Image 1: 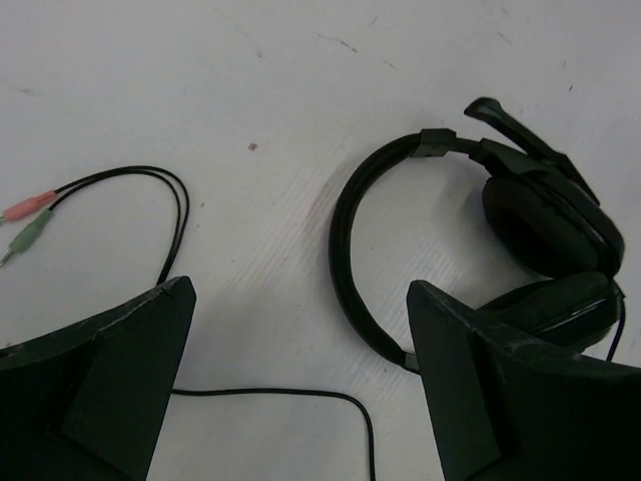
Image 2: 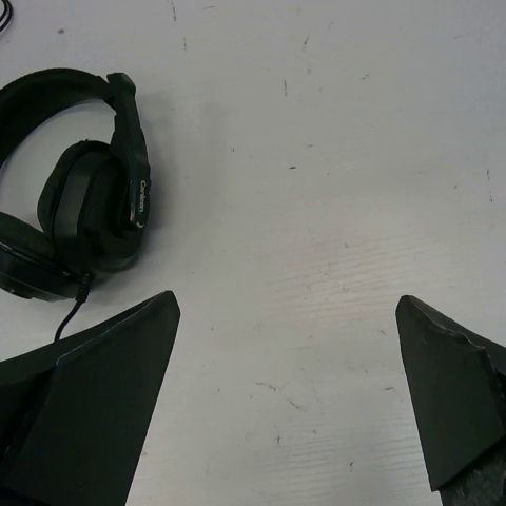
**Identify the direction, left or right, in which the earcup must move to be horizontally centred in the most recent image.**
right

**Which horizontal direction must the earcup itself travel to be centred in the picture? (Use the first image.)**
left

